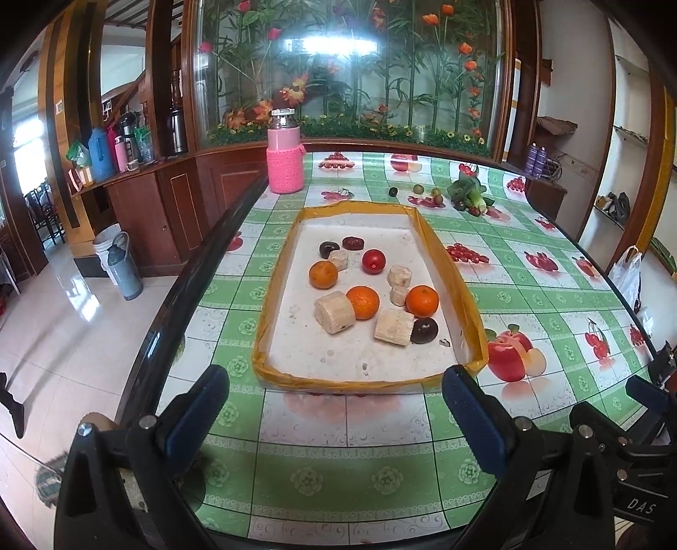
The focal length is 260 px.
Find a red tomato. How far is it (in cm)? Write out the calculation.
Location: (374, 261)
Edges: (372, 274), (375, 249)
Span in pixels = √((375 - 372)² + (274 - 249)²) = 25 px
Real span ≈ 3.2 cm
Distance = focal length · real span / span in pixels = 260 · 3.2 / 25 = 33.3 cm
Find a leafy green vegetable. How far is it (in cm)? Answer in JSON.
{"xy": [467, 190], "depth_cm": 49.3}
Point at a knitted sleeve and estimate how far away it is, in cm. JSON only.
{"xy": [285, 155], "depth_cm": 46.8}
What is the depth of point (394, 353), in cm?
23.2
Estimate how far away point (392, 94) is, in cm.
109.1
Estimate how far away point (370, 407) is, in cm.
19.5
